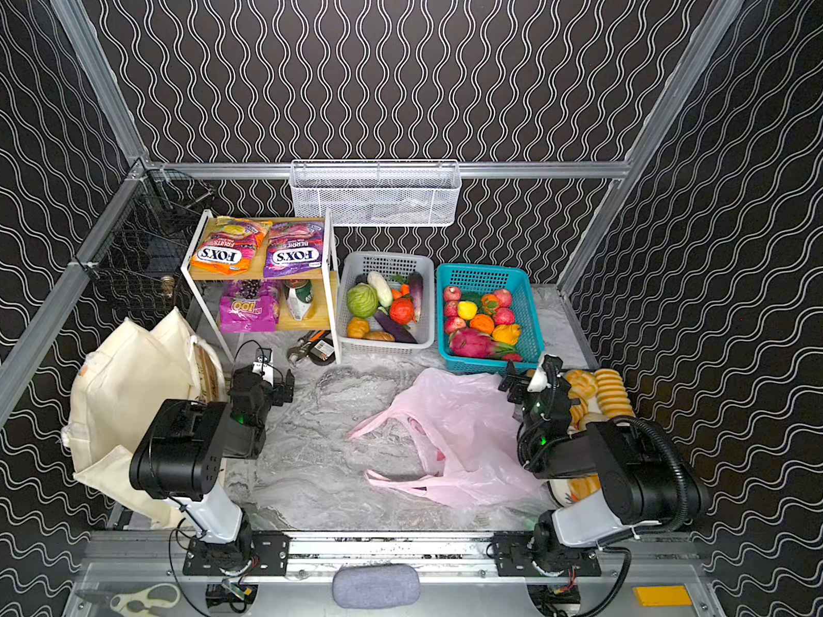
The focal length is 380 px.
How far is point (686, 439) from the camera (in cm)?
78.0
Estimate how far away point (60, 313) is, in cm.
65.0
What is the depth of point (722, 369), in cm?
69.6
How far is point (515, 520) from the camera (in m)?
0.806
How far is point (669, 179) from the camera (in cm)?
83.8
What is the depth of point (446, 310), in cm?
112.3
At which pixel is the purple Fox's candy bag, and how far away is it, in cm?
(292, 247), 79.6 cm
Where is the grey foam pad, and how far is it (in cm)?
(371, 585), 70.2 cm
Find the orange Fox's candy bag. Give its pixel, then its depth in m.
(229, 248), 0.794 m
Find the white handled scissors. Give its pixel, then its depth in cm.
(165, 595), 71.4 cm
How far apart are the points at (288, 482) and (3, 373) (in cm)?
54.1
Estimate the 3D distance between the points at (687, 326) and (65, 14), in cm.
132.8
